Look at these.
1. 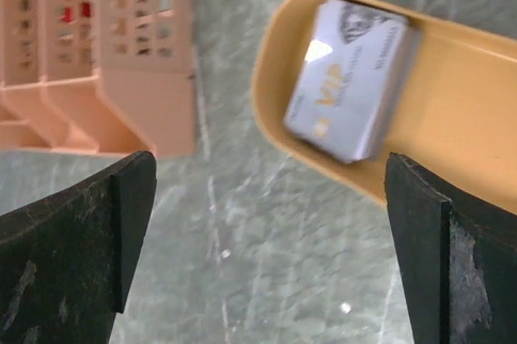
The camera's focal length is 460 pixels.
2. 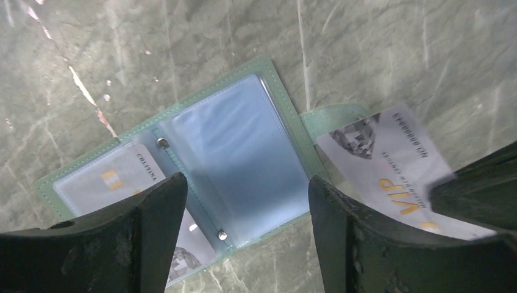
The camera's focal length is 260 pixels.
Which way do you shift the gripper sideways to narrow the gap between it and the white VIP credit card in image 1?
right
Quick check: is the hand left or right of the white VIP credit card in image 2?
right
